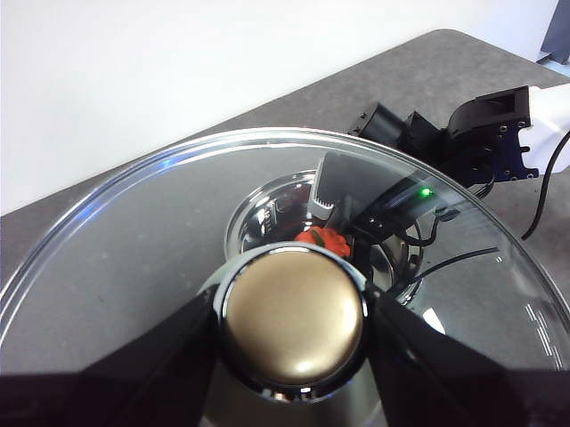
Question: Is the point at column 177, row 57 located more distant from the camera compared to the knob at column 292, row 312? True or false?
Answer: True.

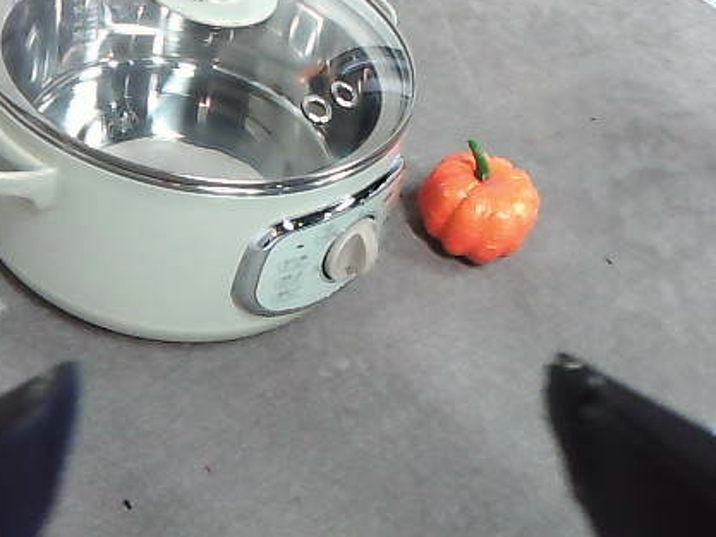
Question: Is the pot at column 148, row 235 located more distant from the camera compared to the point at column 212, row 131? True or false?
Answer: False.

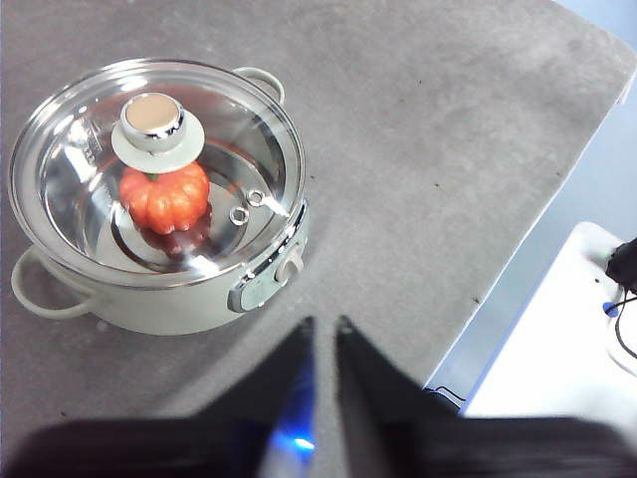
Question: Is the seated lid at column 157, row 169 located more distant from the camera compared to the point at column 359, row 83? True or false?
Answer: False.

